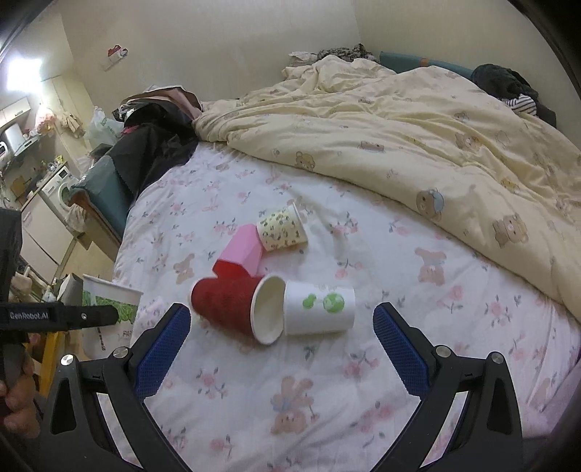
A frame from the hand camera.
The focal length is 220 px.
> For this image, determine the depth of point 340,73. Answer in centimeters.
79.2 centimeters.
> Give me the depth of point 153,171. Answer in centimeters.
77.7 centimeters.
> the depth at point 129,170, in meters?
0.597 meters.
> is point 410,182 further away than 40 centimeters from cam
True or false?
False.
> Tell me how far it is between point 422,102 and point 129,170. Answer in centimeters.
96.3 centimeters.
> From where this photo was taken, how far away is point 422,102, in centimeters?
48.1 centimeters.
